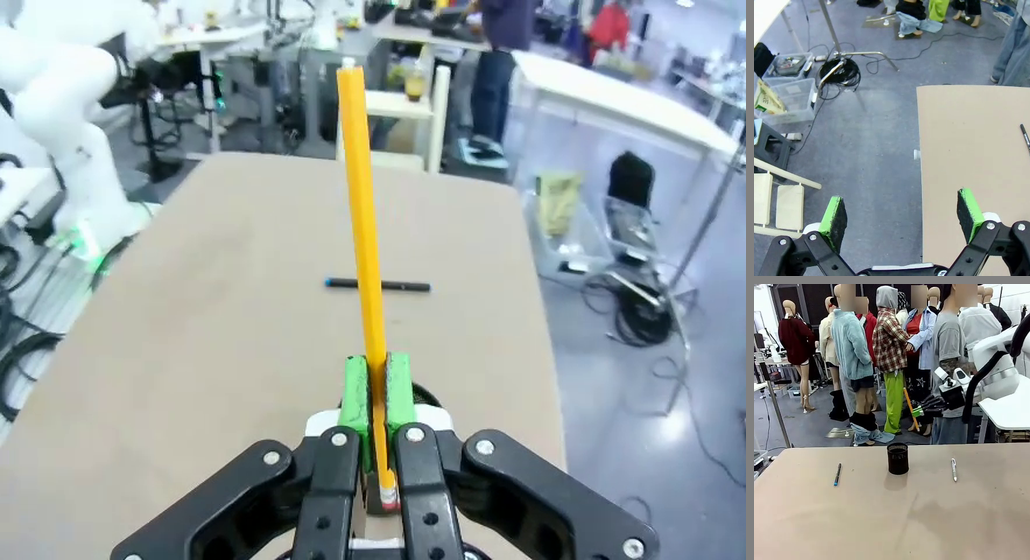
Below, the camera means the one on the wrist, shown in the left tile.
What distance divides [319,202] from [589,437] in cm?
127.5

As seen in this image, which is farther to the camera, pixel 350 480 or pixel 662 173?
pixel 662 173

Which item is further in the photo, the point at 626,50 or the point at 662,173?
the point at 626,50

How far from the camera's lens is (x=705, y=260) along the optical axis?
7.195ft

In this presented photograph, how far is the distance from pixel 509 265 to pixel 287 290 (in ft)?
1.006

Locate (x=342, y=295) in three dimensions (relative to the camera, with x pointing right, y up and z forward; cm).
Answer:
(-3.9, -0.8, 51.7)

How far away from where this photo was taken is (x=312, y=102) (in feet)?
6.960

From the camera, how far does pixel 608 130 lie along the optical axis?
3576 millimetres

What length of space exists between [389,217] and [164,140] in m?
2.371

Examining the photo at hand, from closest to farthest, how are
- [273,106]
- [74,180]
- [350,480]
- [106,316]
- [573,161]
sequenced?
[350,480] → [106,316] → [74,180] → [273,106] → [573,161]

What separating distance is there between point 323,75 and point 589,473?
2187 mm

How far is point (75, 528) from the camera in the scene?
278 mm

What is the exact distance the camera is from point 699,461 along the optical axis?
1212 millimetres

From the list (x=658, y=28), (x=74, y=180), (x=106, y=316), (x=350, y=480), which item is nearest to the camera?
(x=350, y=480)

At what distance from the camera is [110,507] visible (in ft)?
0.989

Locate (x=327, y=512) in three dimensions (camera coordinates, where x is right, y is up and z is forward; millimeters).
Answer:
(-9, -46, 79)

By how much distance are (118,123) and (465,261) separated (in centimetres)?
331.7

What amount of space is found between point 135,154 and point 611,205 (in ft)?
10.022

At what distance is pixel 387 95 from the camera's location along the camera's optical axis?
164.5 cm

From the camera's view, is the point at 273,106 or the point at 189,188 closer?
the point at 189,188

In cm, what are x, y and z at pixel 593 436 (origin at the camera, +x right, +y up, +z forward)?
(79.7, -53.0, 132.7)

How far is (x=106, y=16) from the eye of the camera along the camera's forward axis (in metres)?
2.089

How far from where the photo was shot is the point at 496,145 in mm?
1881
